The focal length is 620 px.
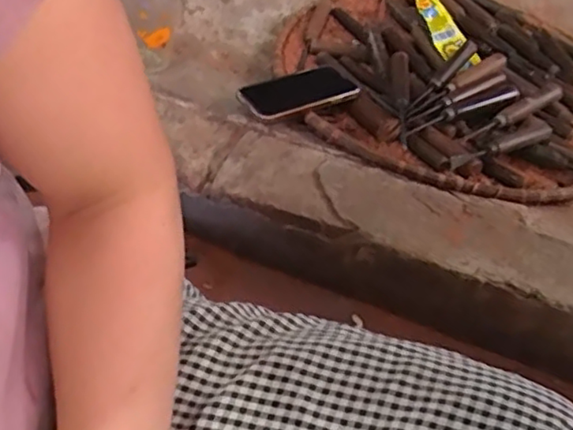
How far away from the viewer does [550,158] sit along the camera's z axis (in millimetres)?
762

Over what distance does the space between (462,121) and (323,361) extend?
1.534 ft

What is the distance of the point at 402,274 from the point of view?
64.8 centimetres

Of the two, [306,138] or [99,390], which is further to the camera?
[306,138]

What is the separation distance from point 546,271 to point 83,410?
1.582 feet

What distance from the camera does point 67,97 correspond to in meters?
0.25

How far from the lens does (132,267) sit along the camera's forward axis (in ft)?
1.04

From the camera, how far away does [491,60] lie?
0.87m

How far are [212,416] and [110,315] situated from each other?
9.9 cm

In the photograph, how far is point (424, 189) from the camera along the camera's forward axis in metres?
0.68

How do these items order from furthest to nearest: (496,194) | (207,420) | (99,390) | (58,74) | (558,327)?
(496,194) > (558,327) > (207,420) > (99,390) > (58,74)

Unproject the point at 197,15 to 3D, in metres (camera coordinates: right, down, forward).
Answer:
(-0.135, -0.305, 0.928)

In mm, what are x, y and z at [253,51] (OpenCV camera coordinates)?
(-48, -238, 891)

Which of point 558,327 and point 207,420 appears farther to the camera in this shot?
point 558,327

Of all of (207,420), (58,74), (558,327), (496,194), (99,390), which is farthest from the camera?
(496,194)

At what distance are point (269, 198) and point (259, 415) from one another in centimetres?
31.0

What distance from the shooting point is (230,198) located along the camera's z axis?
66.7cm

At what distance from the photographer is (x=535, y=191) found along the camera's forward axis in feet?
2.31

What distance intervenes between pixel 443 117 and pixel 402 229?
0.603 ft

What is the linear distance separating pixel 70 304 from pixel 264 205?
345 mm

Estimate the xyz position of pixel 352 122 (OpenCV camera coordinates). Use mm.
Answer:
(81, -113, 759)

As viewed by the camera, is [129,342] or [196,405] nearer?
[129,342]

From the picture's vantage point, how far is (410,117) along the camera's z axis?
75.5 centimetres
